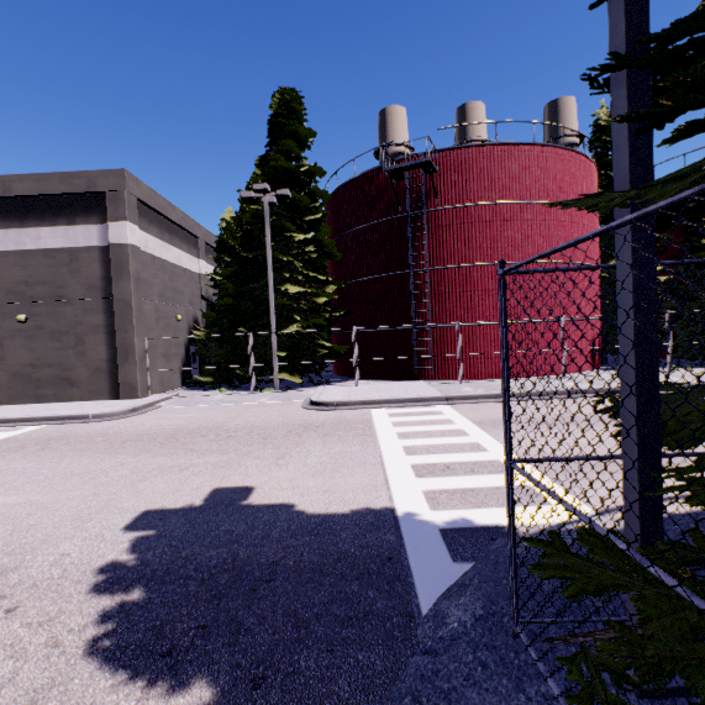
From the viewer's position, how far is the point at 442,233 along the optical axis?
68.7ft

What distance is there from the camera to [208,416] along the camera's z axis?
589 inches

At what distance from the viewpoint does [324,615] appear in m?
3.91

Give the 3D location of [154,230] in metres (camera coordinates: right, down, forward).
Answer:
(-10.87, -6.76, 21.71)

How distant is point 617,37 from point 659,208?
216 centimetres

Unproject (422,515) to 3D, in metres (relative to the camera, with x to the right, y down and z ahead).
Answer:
(1.06, 2.44, 5.94)

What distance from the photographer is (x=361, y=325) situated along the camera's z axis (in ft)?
79.3

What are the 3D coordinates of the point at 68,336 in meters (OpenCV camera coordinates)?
(-13.77, -0.79, 19.15)

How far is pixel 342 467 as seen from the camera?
8.33 m

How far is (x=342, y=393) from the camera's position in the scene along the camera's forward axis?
1748 centimetres

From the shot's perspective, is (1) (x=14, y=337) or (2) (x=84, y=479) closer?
(2) (x=84, y=479)

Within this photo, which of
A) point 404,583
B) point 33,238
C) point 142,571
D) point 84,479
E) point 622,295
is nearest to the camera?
point 622,295

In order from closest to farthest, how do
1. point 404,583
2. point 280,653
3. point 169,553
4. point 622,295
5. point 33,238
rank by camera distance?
point 622,295
point 280,653
point 404,583
point 169,553
point 33,238

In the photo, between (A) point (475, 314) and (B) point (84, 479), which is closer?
(B) point (84, 479)

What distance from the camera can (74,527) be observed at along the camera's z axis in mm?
6129

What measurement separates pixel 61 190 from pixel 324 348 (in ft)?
48.7

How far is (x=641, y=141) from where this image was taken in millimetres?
2774

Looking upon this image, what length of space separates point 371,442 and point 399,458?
153cm

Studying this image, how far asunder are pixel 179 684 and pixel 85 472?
24.0 feet

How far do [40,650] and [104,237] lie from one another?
64.4 feet

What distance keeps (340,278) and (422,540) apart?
72.3 ft

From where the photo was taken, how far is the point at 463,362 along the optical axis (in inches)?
827

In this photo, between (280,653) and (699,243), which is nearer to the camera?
(280,653)
